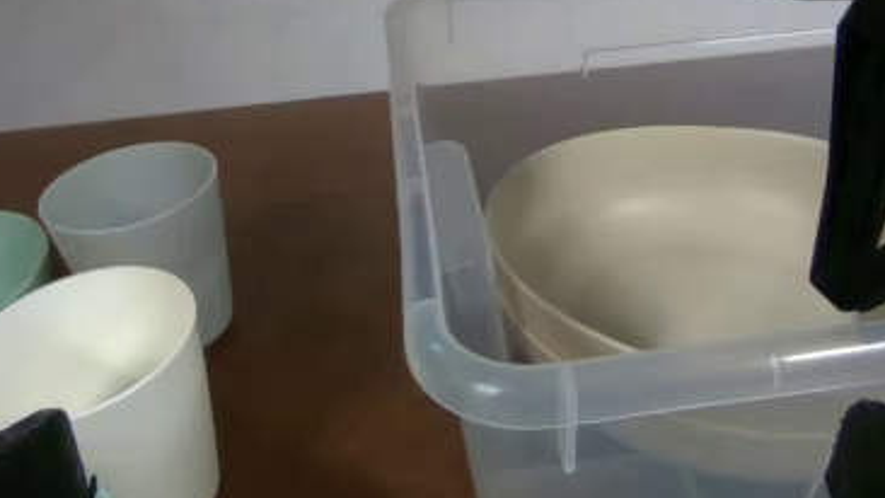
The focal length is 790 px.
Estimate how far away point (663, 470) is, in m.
0.188
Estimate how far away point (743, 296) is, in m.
0.361
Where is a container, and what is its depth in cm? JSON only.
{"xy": [547, 61], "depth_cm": 39.5}
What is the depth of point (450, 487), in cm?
29.6
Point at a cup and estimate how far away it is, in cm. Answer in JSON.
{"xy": [134, 180], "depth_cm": 37.4}
